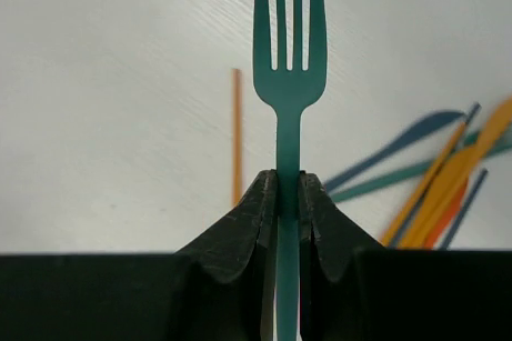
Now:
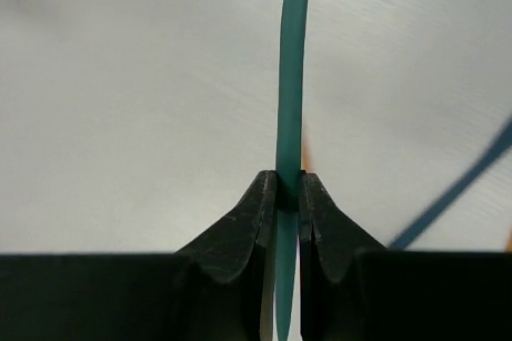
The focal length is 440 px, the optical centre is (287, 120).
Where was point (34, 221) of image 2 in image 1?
out of view
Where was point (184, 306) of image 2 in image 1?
on the gripper
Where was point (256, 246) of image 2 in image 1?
on the gripper
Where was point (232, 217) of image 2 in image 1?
on the gripper
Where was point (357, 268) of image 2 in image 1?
on the gripper
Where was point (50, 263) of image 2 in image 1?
on the gripper
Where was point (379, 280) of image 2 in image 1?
on the gripper
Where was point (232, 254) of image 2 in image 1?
on the gripper
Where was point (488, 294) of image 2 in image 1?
on the gripper
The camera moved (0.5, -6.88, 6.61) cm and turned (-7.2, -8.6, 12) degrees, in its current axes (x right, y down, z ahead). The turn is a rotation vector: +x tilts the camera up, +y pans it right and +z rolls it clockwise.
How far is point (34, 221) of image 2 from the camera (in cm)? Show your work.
In image 1: out of view, so can't triangulate
Estimated depth ≈ 30.9 cm
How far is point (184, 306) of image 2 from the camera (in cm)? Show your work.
In image 1: it moves with the camera, so can't triangulate
Estimated depth ≈ 4.0 cm
